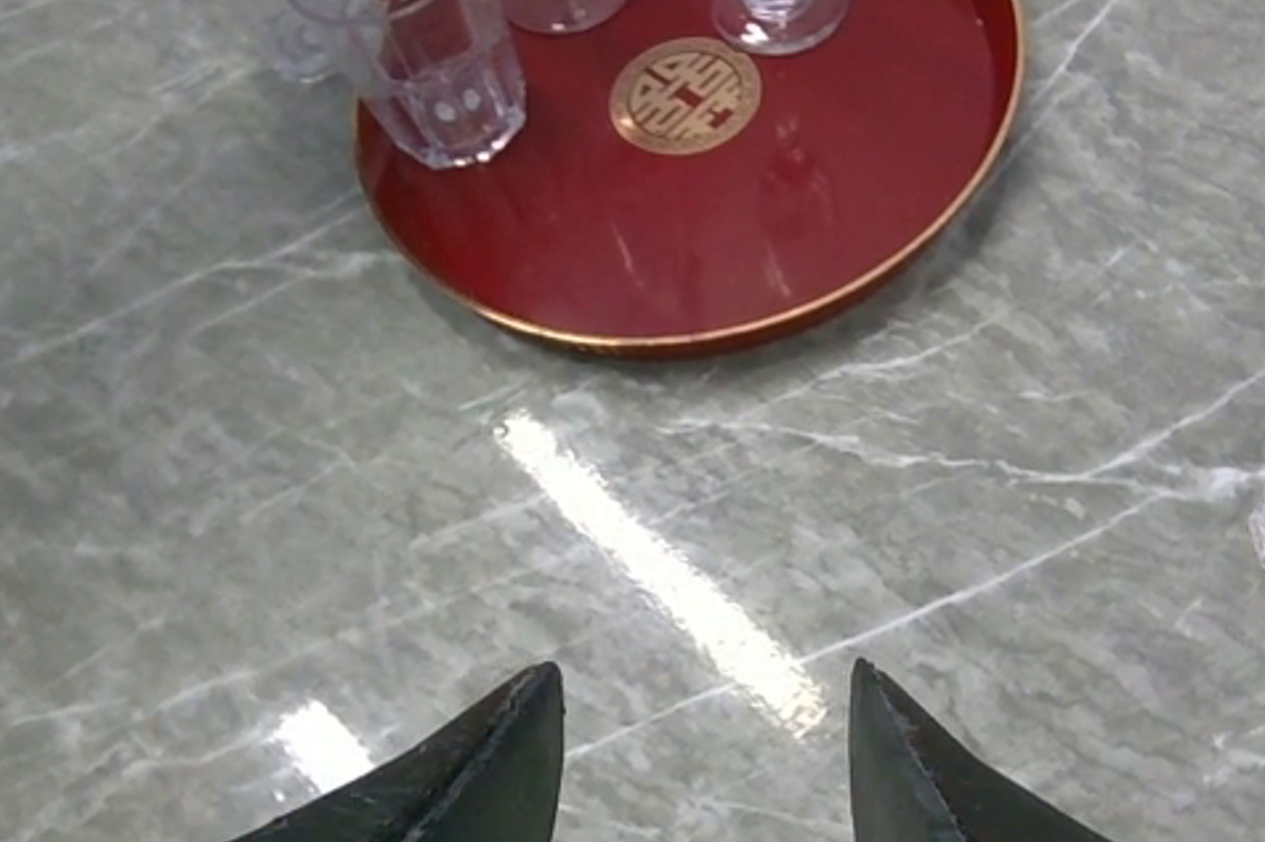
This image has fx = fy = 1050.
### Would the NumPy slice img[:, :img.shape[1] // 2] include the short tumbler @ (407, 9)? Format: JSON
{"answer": "yes"}

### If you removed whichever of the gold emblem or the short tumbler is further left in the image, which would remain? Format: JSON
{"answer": "the gold emblem"}

